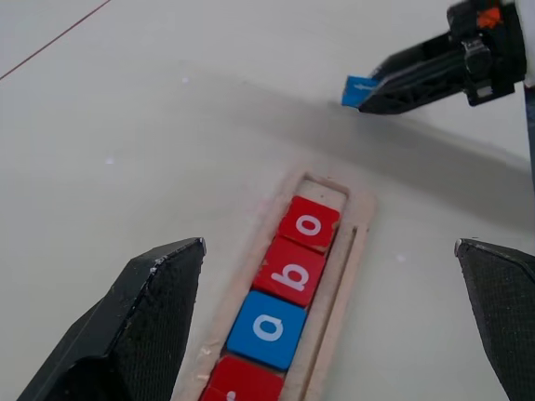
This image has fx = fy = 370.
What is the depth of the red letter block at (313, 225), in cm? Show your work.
Real span ~ 3.0 cm
Edges: (286, 214), (333, 233)
Span in pixels = sqrt((333 - 286)**2 + (233 - 214)**2) = 51 px
Distance from the camera = focal length * real span / span in pixels = 370 * 3.0 / 51 = 21.8 cm
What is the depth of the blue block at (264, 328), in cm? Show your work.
Real span ~ 3.2 cm
Edges: (236, 318), (298, 341)
Span in pixels = sqrt((298 - 236)**2 + (341 - 318)**2) = 66 px
Distance from the camera = focal length * real span / span in pixels = 370 * 3.2 / 66 = 17.9 cm
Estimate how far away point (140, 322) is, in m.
0.066
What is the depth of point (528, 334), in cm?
7.2
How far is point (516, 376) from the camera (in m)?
0.075
